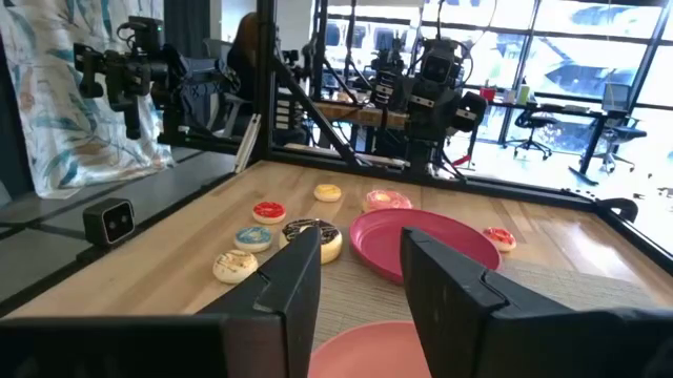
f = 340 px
The depth at the pale donut seen at [235, 266] is 37.1 cm.
Looking down the gripper's axis, the fingertips are behind the dark pink plate seen at [376, 226] by 36.0 cm.
Pointing the fingers straight at the pale donut seen at [235, 266] calls for a shift of 12.0 cm to the left and 15.3 cm down.
The lateral shift required before the jaws line up with the dark pink plate seen at [376, 226] is 5.0 cm to the right.
